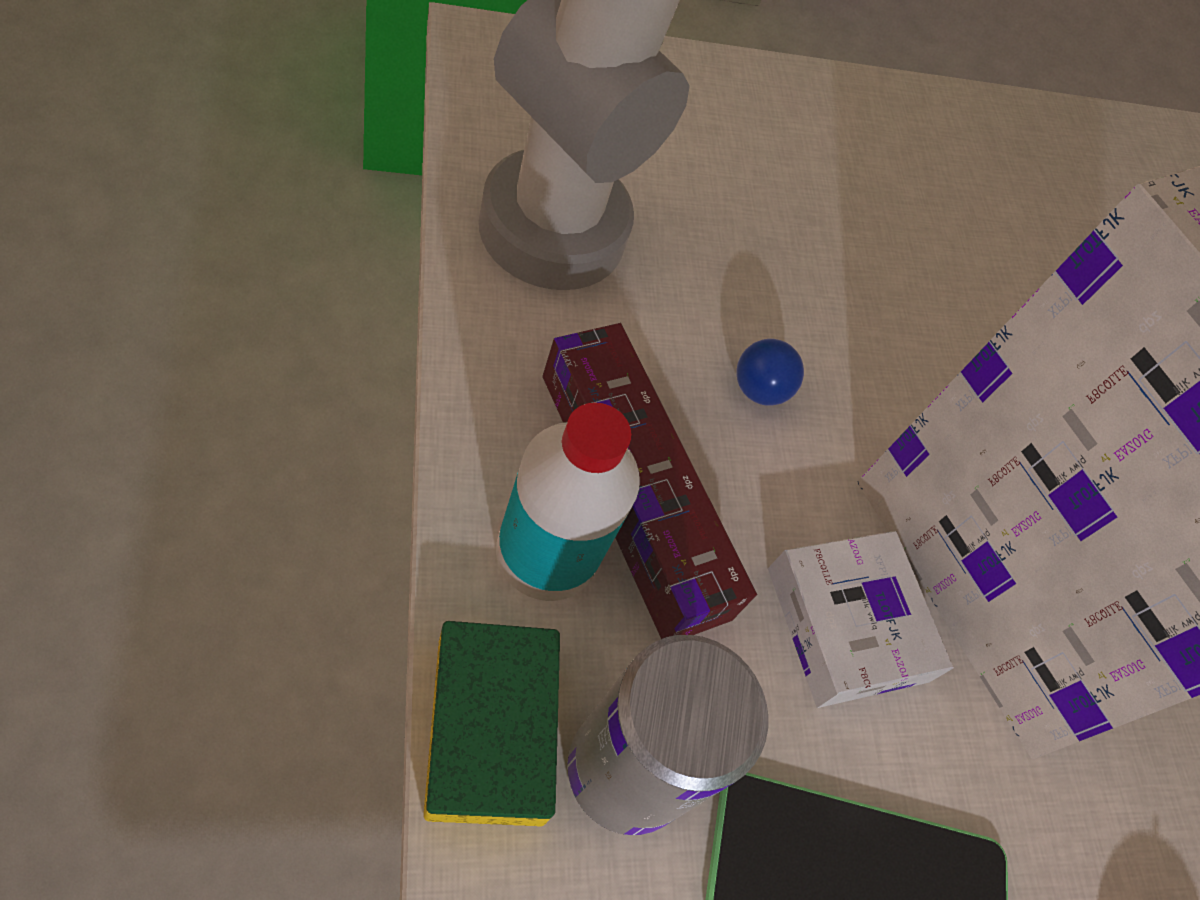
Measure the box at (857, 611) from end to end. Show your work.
True size ≈ 8.8 cm
Endpoints: (833, 541), (886, 691)
Apparent size = √((886 - 833)² + (691 - 541)²) = 159 px
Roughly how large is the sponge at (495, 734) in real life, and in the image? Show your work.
True size ≈ 9.6 cm
Endpoints: (488, 823), (504, 625)
Apparent size = √((504 - 488)² + (823 - 625)²) = 199 px
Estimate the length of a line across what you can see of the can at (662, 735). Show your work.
True size ≈ 6.3 cm
Endpoints: (607, 692), (727, 786)
Apparent size = √((727 - 607)² + (786 - 692)²) = 152 px
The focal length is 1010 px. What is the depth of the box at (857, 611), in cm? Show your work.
Distance from the camera = focal length × true size / apparent size = 1010 × 8.8 / 159 = 55.9 cm
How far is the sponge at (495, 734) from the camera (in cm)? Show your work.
Distance from the camera = focal length × true size / apparent size = 1010 × 9.6 / 199 = 48.7 cm
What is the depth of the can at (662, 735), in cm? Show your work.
Distance from the camera = focal length × true size / apparent size = 1010 × 6.3 / 152 = 41.9 cm
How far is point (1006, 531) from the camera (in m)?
0.54
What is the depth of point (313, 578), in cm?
132.9
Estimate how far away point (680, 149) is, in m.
0.76
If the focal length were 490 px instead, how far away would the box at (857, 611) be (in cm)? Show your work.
Distance from the camera = focal length × true size / apparent size = 490 × 8.8 / 159 = 27.1 cm
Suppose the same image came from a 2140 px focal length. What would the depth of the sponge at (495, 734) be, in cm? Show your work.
Distance from the camera = focal length × true size / apparent size = 2140 × 9.6 / 199 = 103.2 cm
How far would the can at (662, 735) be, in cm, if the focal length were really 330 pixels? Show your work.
Distance from the camera = focal length × true size / apparent size = 330 × 6.3 / 152 = 13.7 cm
